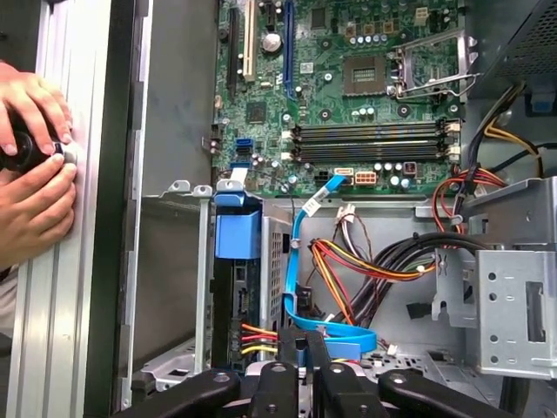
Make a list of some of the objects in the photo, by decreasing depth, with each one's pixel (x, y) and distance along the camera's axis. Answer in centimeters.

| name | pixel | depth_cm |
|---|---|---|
| green motherboard | [302, 99] | 35.5 |
| silver metal bracket | [404, 87] | 32.9 |
| silver metal bracket | [423, 210] | 32.4 |
| black cable bundle | [399, 255] | 28.7 |
| silver metal bracket | [452, 266] | 27.0 |
| silver metal bracket | [169, 369] | 22.5 |
| silver metal bracket | [178, 186] | 22.2 |
| silver metal bracket | [204, 192] | 21.6 |
| silver metal bracket | [236, 182] | 21.0 |
| silver metal bracket | [523, 213] | 19.8 |
| silver metal bracket | [517, 297] | 16.8 |

